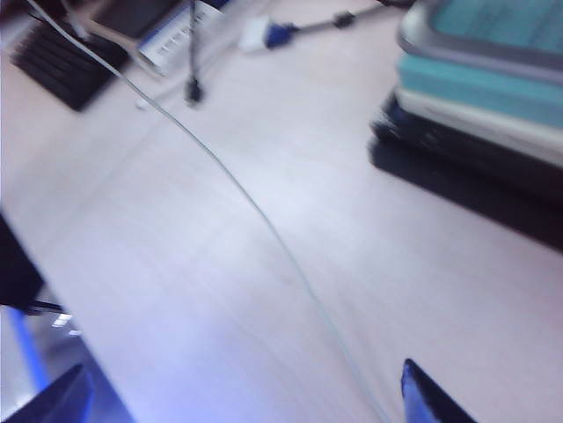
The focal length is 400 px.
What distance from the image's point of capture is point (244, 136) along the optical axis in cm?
49.4

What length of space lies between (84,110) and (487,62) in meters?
0.636

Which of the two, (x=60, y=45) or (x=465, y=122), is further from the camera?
(x=60, y=45)

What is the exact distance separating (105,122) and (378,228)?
491 mm

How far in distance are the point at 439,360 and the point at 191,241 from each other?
10.78 inches

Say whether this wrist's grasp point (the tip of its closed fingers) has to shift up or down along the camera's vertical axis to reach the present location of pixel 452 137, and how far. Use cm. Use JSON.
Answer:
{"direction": "up", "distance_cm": 9.5}

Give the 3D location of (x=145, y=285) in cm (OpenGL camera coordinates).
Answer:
(-15.3, -8.1, -43.5)

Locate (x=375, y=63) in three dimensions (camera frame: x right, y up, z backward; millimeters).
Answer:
(103, 171, -468)

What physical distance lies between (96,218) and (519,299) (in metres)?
0.482

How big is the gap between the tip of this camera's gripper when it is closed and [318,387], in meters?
0.242

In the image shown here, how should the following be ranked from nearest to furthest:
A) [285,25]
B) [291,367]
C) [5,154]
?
[291,367]
[285,25]
[5,154]

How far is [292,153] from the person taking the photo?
1.472 ft

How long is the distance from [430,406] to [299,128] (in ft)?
1.337

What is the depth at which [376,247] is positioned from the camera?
1.156 ft

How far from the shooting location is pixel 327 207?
15.50 inches

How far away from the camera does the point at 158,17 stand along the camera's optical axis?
73.6cm

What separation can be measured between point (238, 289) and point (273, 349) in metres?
0.070

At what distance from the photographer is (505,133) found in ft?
0.953

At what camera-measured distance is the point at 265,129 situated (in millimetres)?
486

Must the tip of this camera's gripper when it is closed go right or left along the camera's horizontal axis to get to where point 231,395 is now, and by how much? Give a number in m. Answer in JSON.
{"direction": "left", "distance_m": 0.037}

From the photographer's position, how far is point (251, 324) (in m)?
0.362

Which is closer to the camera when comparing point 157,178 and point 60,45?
point 157,178

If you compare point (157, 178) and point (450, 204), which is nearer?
point (450, 204)

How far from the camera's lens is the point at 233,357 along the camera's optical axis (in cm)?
35.3

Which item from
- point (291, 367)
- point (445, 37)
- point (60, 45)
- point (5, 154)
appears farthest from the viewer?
point (60, 45)

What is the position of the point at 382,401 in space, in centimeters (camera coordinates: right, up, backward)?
(6.9, -13.8, -29.1)

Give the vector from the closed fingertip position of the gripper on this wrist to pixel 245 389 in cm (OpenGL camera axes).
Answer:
(-2.5, -11.2, -23.9)
